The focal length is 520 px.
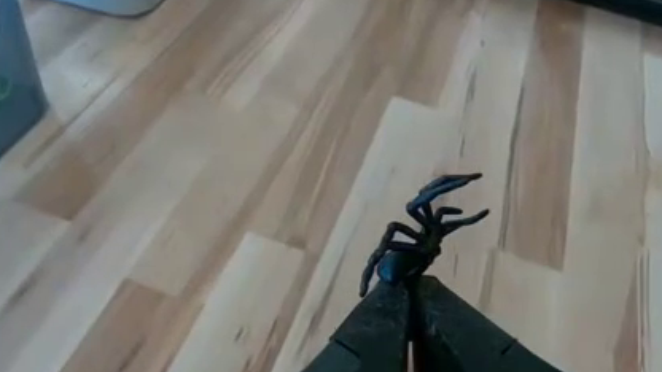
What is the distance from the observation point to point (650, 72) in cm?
42.1

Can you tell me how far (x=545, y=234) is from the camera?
30.5cm

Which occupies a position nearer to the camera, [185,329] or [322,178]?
[185,329]

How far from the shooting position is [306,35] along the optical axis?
16.12 inches

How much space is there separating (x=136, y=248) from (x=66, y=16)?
21.8cm

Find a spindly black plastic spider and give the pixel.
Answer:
[424,220]

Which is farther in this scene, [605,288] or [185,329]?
[605,288]

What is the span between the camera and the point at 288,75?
1.237 ft

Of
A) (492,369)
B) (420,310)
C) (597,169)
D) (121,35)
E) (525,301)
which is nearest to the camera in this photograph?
(492,369)

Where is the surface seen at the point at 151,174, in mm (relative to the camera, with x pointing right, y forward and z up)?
(-105, 311, 7)

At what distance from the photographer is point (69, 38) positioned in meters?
0.383

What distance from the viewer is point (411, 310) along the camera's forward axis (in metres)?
0.088

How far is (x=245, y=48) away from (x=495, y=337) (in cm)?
35.3

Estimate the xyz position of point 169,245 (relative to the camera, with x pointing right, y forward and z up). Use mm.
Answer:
(-86, 281, -32)

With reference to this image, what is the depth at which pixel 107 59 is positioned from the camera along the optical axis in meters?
0.371

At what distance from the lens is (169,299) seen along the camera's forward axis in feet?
0.859

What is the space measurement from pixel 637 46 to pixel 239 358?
0.426 m

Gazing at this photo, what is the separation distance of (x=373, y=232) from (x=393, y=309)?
8.37 inches
